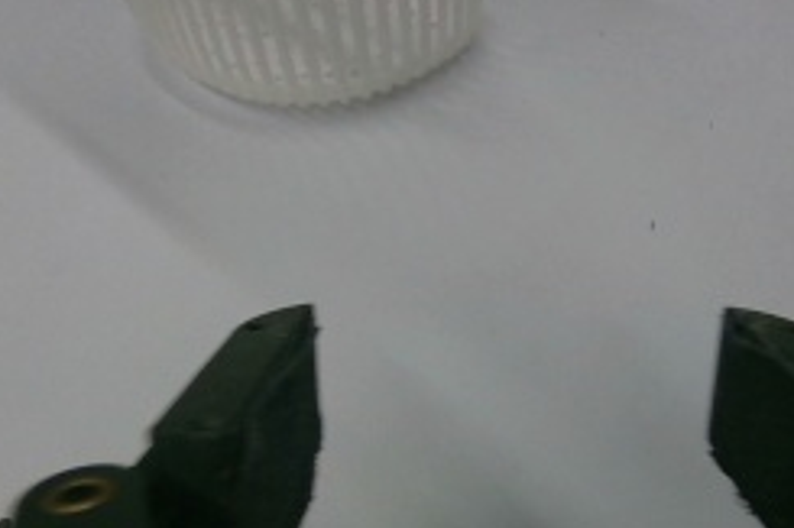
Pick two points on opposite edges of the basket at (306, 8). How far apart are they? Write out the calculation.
True size ≈ 10.5 cm
Opposite edges: (134, 16), (478, 16)
Apparent size = 478 - 134 = 344 px
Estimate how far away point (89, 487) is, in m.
0.068
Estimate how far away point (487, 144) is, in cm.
20.7
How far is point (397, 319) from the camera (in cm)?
17.3
